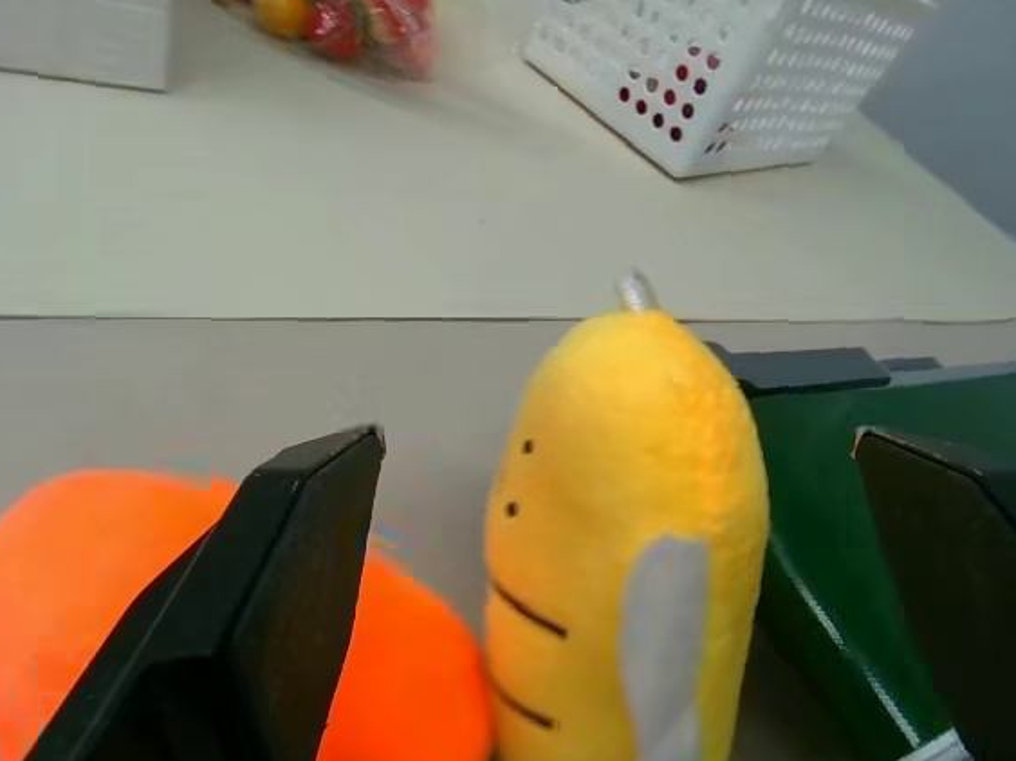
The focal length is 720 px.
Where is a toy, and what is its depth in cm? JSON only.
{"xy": [627, 507], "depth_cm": 10.8}
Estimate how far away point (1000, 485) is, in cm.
7.6
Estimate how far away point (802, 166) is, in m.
0.548
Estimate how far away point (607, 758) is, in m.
0.109
